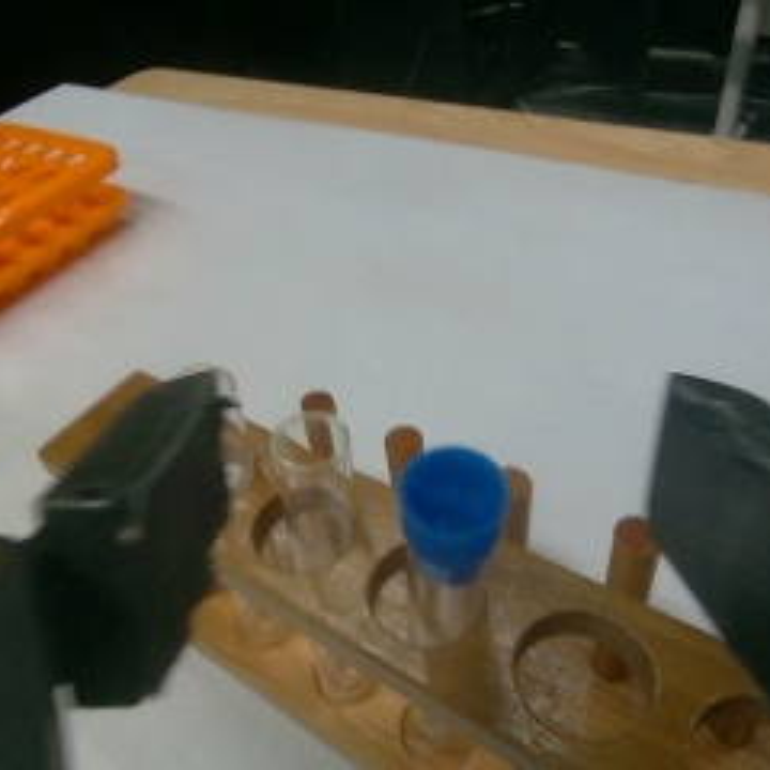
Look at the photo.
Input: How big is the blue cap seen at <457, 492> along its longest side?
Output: 2.1 centimetres
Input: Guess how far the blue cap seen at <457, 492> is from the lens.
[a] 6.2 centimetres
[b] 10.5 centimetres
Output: [b] 10.5 centimetres
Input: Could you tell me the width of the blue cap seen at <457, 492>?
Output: 1.5 centimetres
